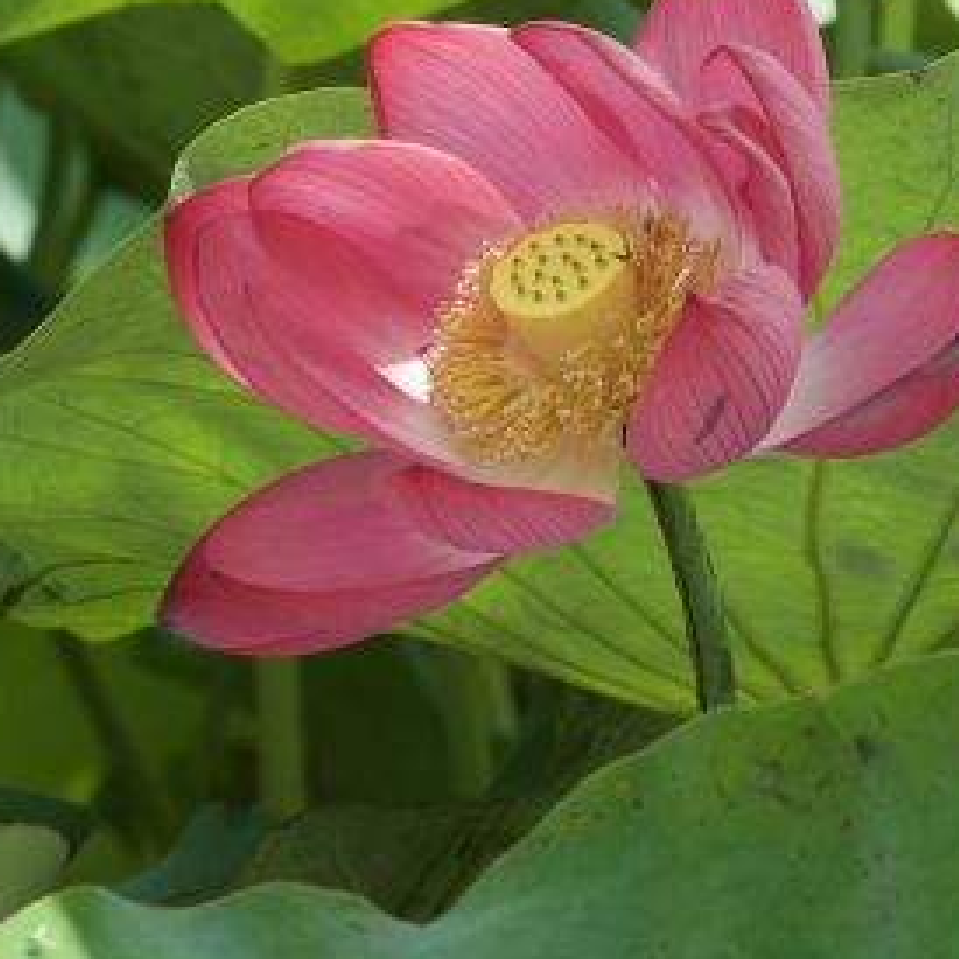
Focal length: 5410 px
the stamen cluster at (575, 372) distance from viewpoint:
114 cm
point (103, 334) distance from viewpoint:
118 cm
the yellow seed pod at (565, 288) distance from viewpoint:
114 cm
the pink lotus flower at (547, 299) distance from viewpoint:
113 cm
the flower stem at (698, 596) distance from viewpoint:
113 cm
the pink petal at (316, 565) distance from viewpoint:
111 cm
